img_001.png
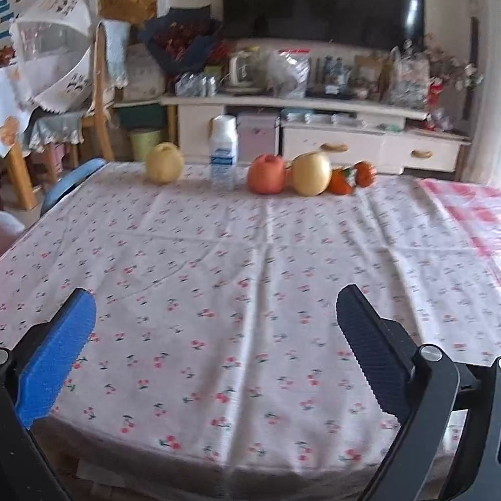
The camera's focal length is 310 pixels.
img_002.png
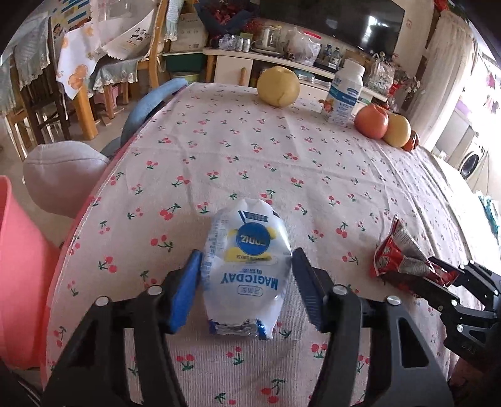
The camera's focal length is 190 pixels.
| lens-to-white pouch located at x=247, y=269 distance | 10.5 cm |
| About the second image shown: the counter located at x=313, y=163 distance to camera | 22.1 cm |
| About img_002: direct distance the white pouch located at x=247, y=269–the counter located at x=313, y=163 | 16.6 cm |
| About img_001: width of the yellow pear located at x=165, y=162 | 8.0 cm |
